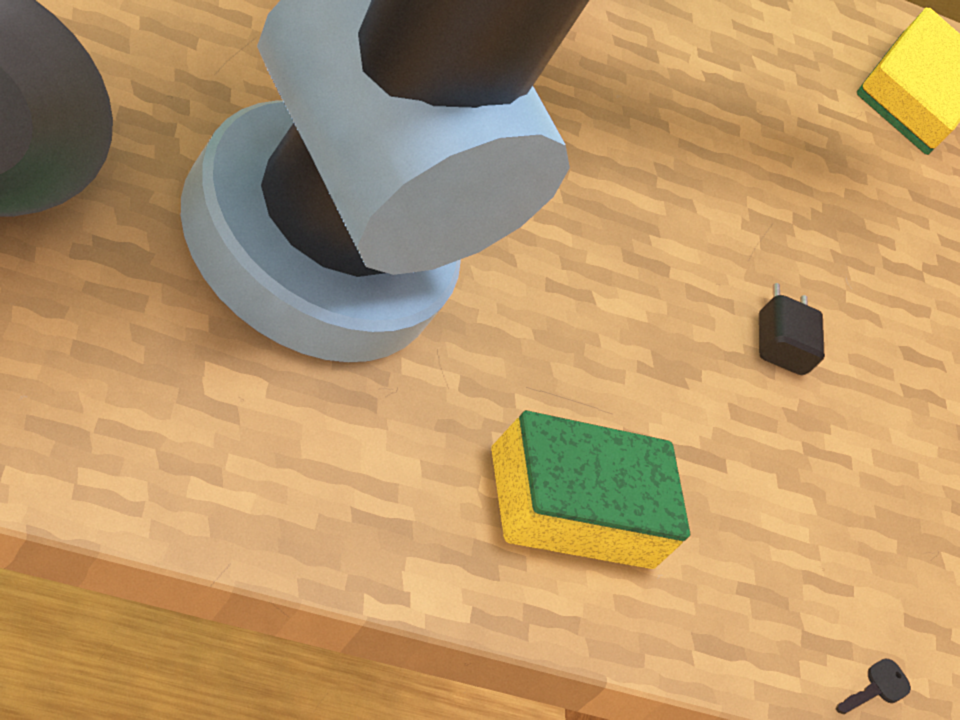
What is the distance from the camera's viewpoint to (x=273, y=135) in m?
1.15

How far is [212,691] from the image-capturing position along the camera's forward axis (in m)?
2.12

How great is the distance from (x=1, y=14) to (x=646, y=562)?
420 millimetres

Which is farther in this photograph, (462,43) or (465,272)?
(465,272)

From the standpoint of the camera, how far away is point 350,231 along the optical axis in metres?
1.06

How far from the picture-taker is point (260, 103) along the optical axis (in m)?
1.17

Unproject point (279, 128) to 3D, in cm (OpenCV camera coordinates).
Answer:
(-10.1, -11.7, 115.8)

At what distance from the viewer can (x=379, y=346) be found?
113.2 cm

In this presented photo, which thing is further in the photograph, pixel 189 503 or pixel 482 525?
pixel 482 525

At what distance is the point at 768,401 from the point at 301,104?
0.35 metres

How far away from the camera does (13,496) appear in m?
1.00

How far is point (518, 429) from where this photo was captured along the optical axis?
113.2 centimetres

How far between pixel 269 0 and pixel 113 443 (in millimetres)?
327

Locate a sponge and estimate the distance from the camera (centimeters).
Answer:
(589, 490), 112.1 centimeters

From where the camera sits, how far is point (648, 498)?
1.14 m

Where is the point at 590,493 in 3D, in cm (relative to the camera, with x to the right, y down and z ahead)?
(5.4, 6.5, 112.0)

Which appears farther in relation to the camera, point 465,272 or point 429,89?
point 465,272

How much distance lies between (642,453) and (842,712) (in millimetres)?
168
